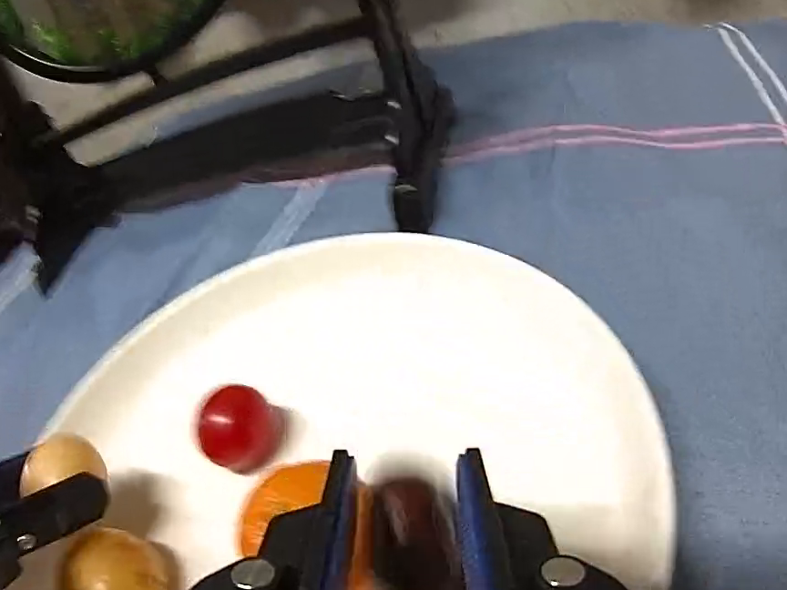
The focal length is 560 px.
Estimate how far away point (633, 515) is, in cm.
13.3
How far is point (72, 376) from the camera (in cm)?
29.7
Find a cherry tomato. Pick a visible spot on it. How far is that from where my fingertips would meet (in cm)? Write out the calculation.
Where the fingertips would meet: at (415, 479), depth ≈ 12.9 cm
Cherry tomato: at (237, 427), depth ≈ 19.8 cm
Ahead = object depth − fingertip depth = 19.8 − 12.9 = 6.9 cm
Right of the fingertips ≈ -6.5 cm
Down from the fingertips ≈ 0.1 cm
Total distance = √(ahead² + right² + down²) = √(6.9² + (-6.5)² + 0.1²) = 9.5 cm
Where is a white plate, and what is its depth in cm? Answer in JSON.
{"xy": [394, 349], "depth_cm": 22.8}
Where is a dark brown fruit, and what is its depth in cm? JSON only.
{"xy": [414, 542], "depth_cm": 12.8}
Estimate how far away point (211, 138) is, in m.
0.37
